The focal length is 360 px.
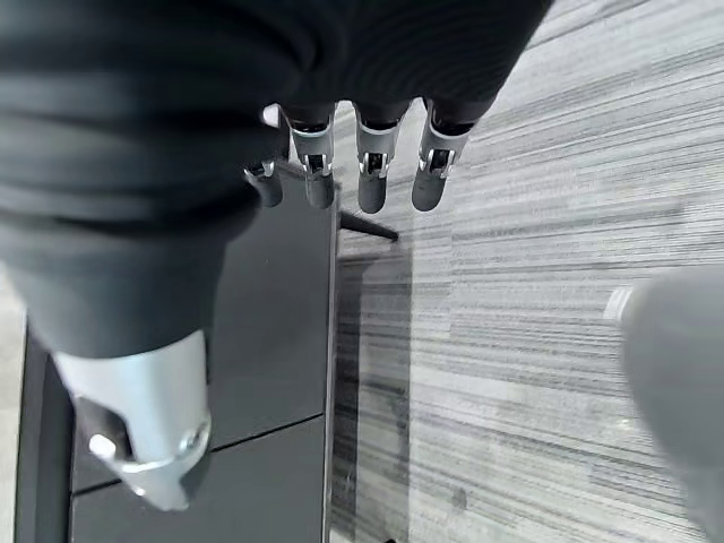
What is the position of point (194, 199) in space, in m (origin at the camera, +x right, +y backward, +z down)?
(-0.027, -0.064, -0.016)

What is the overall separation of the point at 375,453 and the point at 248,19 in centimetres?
87.1

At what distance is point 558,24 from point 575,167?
26.6 cm

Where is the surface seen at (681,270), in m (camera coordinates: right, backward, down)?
(0.475, -0.502, -0.025)

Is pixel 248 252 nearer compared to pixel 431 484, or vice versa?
pixel 248 252

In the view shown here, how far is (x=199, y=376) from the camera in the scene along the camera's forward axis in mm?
82

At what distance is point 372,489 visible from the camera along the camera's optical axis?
812 millimetres

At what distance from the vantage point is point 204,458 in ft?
0.300

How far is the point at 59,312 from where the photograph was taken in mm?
62

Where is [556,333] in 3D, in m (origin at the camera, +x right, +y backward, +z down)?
(0.350, -0.593, 0.074)

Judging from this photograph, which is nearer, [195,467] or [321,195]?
[195,467]

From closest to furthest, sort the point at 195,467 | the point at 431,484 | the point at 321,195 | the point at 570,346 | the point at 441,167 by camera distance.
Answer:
the point at 195,467
the point at 441,167
the point at 321,195
the point at 570,346
the point at 431,484

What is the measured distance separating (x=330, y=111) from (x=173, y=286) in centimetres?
8.7

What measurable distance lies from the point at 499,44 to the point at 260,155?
2.00 inches

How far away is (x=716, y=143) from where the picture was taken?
48.6 cm

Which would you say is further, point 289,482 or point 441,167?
point 289,482

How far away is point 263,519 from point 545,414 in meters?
0.468

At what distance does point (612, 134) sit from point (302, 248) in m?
0.524

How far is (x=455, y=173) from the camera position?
28.96 inches

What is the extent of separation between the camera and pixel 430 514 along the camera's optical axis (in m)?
0.715

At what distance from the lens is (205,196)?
0.214 ft

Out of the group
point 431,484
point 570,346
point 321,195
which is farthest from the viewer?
point 431,484

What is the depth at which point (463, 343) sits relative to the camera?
0.697m
